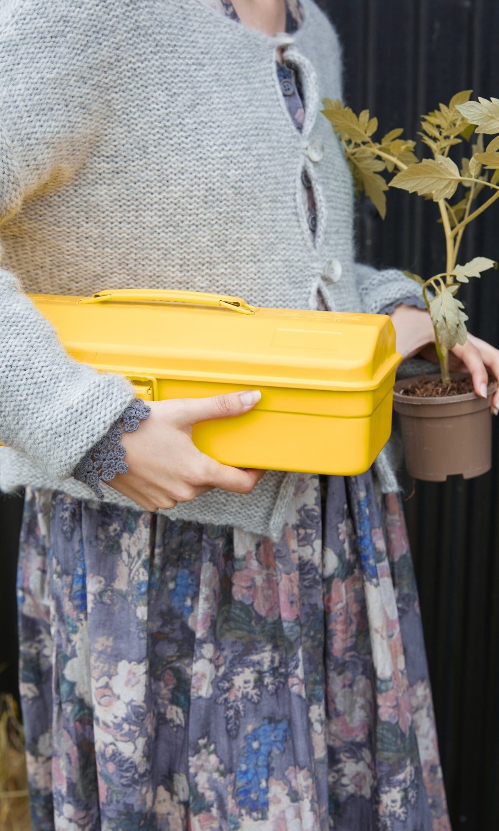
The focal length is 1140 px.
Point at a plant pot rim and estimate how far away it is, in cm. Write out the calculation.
Location: (438, 398)
Opposite edges: (394, 392), (495, 391)
Size in pixels = sqrt((495 - 394)^2 + (392 - 391)^2) = 101 px
Real size: about 10.0 cm
Depth = focal length * real size / size in pixels = 1140 * 10.0 / 101 = 112.9 cm
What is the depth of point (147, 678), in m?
1.124
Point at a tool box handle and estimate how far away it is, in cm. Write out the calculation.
Location: (171, 298)
Opposite edges: (80, 300), (254, 308)
Size in pixels = sqrt((254 - 80)^2 + (308 - 300)^2) = 174 px
Real size: about 15.7 cm
Depth = focal length * real size / size in pixels = 1140 * 15.7 / 174 = 102.9 cm
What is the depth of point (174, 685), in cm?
115.0
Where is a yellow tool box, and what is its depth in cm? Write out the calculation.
Location: (247, 354)
Opposite edges: (33, 301), (389, 414)
Size in pixels = sqrt((389 - 33)^2 + (414 - 301)^2) = 374 px
Real size: about 31.9 cm
Depth = focal length * real size / size in pixels = 1140 * 31.9 / 374 = 97.2 cm
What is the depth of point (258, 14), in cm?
117.2
